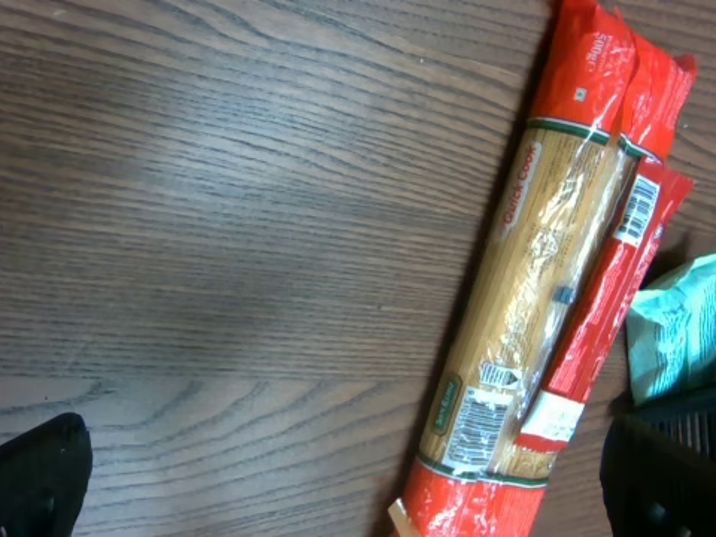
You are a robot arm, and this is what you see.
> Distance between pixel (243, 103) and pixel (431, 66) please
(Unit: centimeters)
Approx. 9.0 centimeters.
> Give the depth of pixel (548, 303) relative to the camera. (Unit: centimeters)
Approx. 24.4 centimeters.
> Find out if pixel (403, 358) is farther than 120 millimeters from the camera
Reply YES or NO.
YES.
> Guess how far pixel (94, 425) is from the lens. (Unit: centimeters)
Approx. 20.1 centimeters.
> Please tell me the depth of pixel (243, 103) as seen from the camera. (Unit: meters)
Approx. 0.196 meters.
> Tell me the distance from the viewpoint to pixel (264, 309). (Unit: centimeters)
Approx. 22.0 centimeters.
